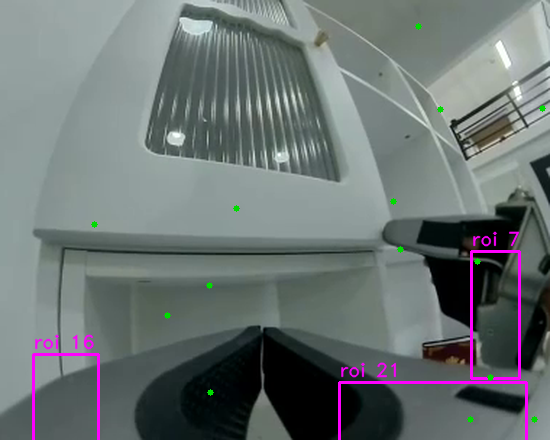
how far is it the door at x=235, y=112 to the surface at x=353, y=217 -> 144 millimetres
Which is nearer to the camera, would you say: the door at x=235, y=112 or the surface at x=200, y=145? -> The surface at x=200, y=145
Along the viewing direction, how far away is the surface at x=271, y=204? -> 157 millimetres
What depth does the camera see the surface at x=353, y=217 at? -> 196 millimetres
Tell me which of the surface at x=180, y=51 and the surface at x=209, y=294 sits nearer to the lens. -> The surface at x=180, y=51
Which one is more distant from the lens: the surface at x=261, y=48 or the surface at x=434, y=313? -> The surface at x=434, y=313
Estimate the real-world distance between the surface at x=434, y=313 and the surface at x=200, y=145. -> 964 millimetres
